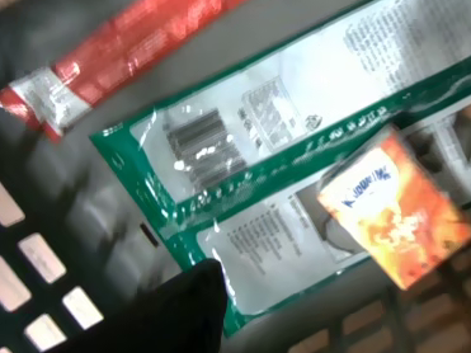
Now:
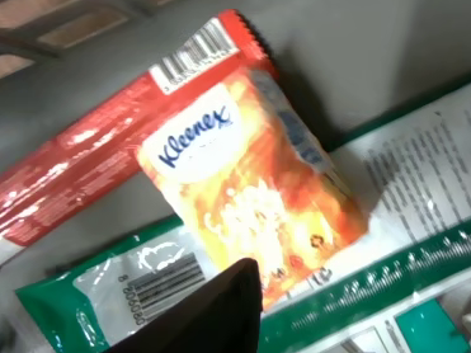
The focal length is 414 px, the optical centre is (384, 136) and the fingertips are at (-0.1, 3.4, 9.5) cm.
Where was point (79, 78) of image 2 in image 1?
out of view
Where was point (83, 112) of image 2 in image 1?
[127, 1]
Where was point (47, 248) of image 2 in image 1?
[108, 108]
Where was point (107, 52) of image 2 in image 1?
out of view
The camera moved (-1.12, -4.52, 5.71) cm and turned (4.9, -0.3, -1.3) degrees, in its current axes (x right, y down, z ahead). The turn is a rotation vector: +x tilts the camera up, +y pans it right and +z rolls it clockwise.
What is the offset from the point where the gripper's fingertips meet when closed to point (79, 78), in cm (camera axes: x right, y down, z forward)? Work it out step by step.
Match in image 1: out of view, so can't triangulate
Estimated depth ≈ 15.7 cm
Right of the camera ≈ -11.8 cm
Down from the camera ≈ -2.3 cm
Offset = (right, down, depth) - fingertips = (-11.8, -2.3, 15.7) - (-0.1, 3.4, 9.5) = (-11.7, -5.7, 6.2) cm
Would the fingertips close on that exact spot? no
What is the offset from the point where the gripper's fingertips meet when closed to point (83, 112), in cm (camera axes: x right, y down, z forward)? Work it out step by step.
Match in image 1: (127, 1)
Lens distortion: small
With the camera's turn undone = (127, 1) rotated by (-4.9, 0.3, 1.3) degrees = (139, 34)
Shift in y = 34 - 112 = -78 px
Pixels from centre = 34 - 136 = -102 px
Depth = (focal length * move down - pixels from centre * move ahead) / shift = (414 * (-4.52) - (-102) * 5.71) / (-78) = (-1871.28 - (-582.42)) / (-78) = -1288.86 / (-78) = 16.5 cm
Right of the camera ≈ -12.2 cm
Down from the camera ≈ -1.0 cm
Offset = (right, down, depth) - fingertips = (-12.2, -1.0, 16.5) - (-0.1, 3.4, 9.5) = (-12.1, -4.4, 7.0) cm
Would the fingertips close on that exact spot? no
